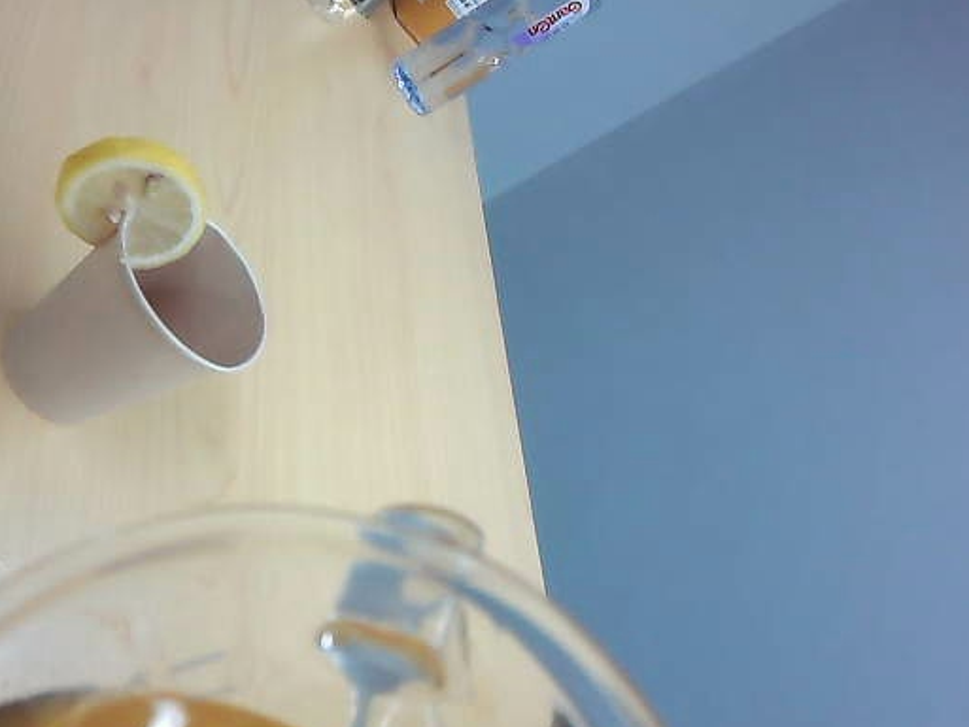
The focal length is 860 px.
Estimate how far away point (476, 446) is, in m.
0.727
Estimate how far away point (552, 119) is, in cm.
237.9
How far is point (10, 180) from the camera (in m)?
0.408
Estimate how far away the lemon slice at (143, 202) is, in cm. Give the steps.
Real size: about 5.2 cm
Endpoints: (57, 202), (203, 202)
Apparent size = 203 - 57 = 146 px
Distance from the camera = focal length * real size / apparent size = 860 * 5.2 / 146 = 30.6 cm
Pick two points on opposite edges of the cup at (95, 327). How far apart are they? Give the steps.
Real size: about 11.0 cm
Endpoints: (3, 357), (253, 278)
Apparent size = sqrt((253 - 3)^2 + (357 - 278)^2) = 262 px
